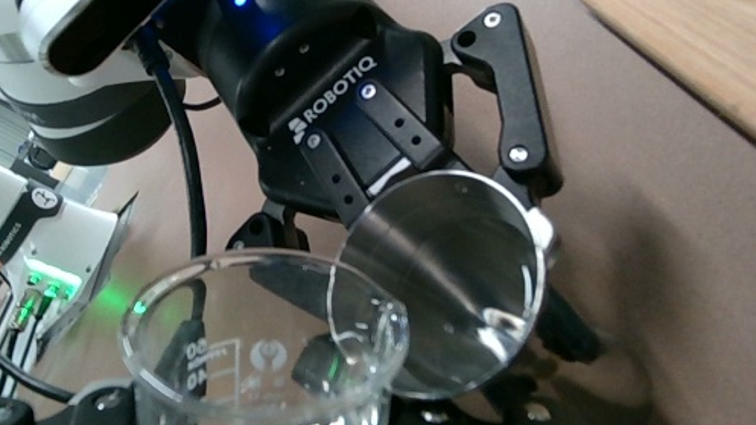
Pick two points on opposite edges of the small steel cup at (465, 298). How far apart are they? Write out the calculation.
Real size ≈ 5.0 cm
Edge pixels: (413, 175), (497, 373)
Size in pixels = √((497 − 413)² + (373 − 175)²) = 215 px
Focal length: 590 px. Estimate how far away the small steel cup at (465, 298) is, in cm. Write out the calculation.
Distance from the camera = focal length × real size / size in pixels = 590 × 5.0 / 215 = 13.7 cm
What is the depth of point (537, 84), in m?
0.17
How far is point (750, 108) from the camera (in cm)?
19.0
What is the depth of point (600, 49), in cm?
28.7
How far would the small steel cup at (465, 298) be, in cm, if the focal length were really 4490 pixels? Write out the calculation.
Distance from the camera = focal length × real size / size in pixels = 4490 × 5.0 / 215 = 104.4 cm
